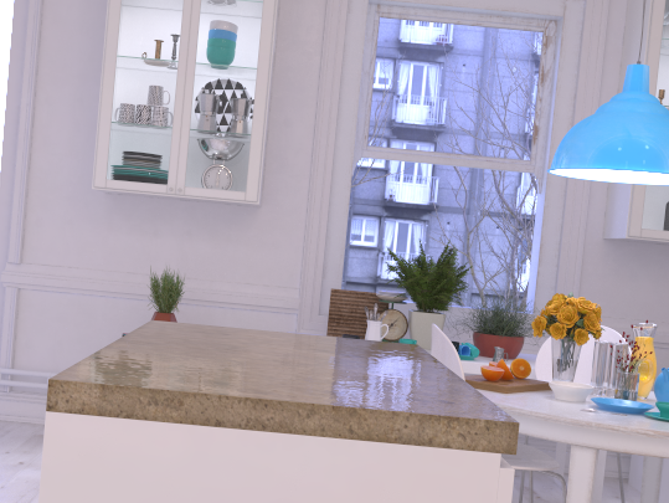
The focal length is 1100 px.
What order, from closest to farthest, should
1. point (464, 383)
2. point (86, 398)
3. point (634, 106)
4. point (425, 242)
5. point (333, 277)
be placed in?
point (86, 398)
point (464, 383)
point (634, 106)
point (333, 277)
point (425, 242)

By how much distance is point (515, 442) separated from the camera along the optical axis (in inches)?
60.1

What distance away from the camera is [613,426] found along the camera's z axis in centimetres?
317

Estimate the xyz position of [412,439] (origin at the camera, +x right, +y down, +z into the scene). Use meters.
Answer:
(0.11, 0.26, 1.52)

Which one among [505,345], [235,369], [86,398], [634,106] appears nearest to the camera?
[86,398]

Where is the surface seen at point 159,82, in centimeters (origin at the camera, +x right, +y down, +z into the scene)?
(-85, -82, 534)

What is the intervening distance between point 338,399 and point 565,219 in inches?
175

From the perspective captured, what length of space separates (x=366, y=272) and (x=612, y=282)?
350 cm

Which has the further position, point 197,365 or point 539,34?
point 539,34

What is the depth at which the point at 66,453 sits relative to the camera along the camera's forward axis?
1.50m

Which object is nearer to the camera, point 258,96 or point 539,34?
point 258,96

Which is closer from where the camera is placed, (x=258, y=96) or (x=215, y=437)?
(x=215, y=437)

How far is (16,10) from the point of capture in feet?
18.9

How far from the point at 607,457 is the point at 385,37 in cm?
251

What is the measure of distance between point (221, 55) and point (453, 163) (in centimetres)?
141

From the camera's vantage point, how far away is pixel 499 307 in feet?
17.2

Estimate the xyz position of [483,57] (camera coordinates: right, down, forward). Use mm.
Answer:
(791, -1030, 5962)

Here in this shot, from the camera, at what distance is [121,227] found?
5734 mm

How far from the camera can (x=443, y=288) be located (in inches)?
206

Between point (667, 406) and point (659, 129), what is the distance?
40.1 inches

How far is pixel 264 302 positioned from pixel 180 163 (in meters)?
0.89

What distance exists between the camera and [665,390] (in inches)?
145

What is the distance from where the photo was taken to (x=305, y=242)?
5760mm
